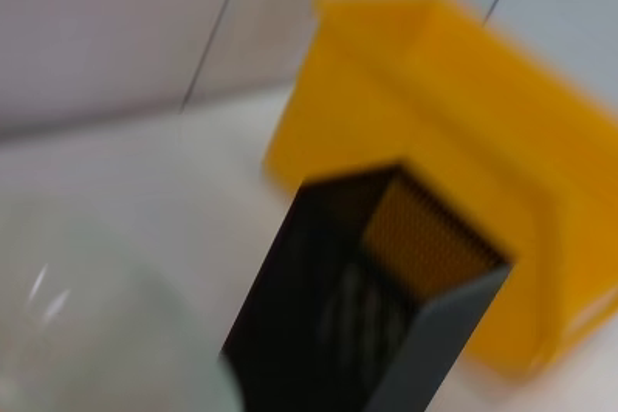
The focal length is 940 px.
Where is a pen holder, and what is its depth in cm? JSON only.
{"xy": [360, 330], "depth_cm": 35.8}
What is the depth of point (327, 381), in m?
0.37
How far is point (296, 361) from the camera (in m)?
0.38
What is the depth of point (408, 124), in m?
0.50
